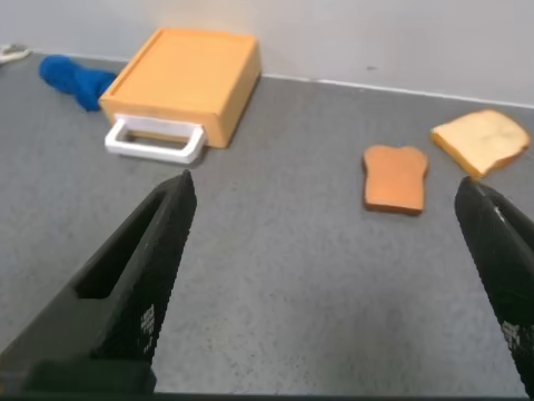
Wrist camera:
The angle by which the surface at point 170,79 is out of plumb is 90°.
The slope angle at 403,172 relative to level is 1°.
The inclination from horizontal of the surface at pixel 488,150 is 0°.
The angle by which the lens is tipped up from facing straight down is 36°.
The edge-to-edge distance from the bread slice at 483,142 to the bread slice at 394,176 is 4.7 cm.
